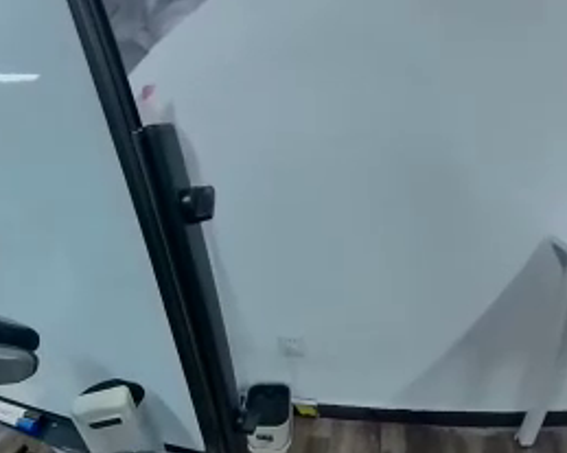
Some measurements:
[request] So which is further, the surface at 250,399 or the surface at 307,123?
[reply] the surface at 250,399
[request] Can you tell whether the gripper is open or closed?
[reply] No, the gripper's fingers can't be made out clearly enough to say if it is open or closed.
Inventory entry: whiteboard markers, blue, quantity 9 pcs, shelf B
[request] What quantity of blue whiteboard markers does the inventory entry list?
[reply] 9 pcs
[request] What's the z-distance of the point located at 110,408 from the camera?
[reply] 22.8cm
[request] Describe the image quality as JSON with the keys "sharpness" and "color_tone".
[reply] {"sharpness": "slightly soft", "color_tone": "cool"}
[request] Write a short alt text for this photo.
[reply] Black-framed panel by a white wall
